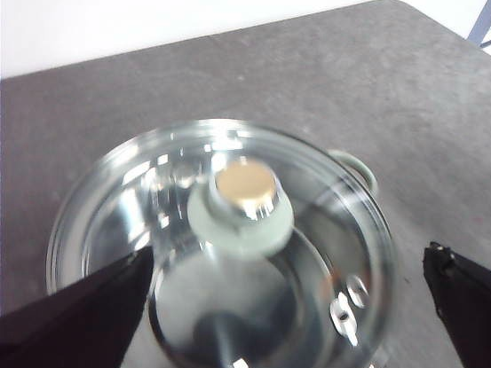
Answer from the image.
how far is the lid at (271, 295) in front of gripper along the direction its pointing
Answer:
I'd say 22.6 centimetres.
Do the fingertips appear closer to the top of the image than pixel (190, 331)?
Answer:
Yes.
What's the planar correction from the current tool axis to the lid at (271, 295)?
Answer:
Shift 2.0 centimetres left and 18.6 centimetres down.
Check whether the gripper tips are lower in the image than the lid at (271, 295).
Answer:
No.
